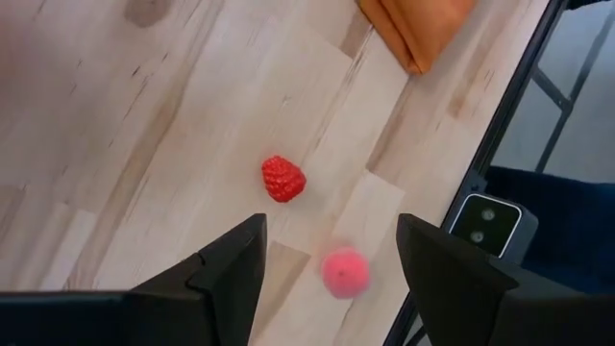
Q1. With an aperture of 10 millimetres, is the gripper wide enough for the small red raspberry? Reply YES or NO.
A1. NO

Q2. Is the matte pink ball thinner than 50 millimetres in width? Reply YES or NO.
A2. YES

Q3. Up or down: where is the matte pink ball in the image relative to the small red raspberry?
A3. Down

